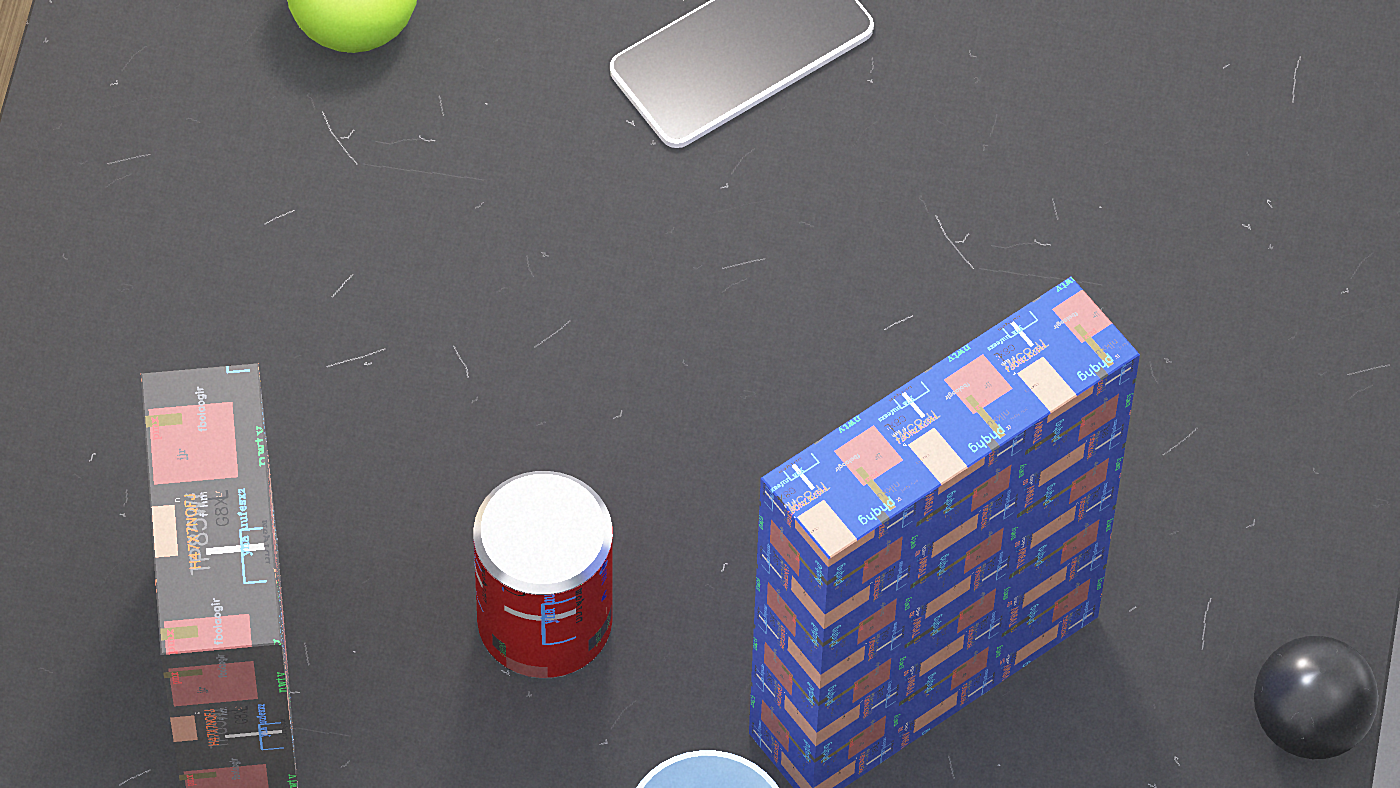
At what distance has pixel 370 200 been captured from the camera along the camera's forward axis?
3.406 meters

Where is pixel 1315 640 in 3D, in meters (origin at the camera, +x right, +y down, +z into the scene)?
(0.331, 0.132, 3.214)

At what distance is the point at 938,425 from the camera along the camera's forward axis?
9.848ft

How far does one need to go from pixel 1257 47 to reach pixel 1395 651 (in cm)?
88.1

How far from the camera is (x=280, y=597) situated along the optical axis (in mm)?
3199

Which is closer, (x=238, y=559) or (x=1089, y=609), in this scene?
(x=238, y=559)

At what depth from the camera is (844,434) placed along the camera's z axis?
2998 millimetres

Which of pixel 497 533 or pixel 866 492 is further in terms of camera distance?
pixel 497 533

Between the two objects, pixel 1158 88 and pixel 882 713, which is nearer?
pixel 882 713

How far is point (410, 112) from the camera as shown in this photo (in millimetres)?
3434

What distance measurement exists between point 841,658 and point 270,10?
0.616 meters

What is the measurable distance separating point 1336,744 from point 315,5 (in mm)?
721

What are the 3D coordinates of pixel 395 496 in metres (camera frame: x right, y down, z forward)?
(-0.169, 0.057, 3.315)

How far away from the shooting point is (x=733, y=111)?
342.9 cm

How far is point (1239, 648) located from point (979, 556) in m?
0.241

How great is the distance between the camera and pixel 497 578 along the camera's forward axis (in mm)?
3172

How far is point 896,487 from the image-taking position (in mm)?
2984
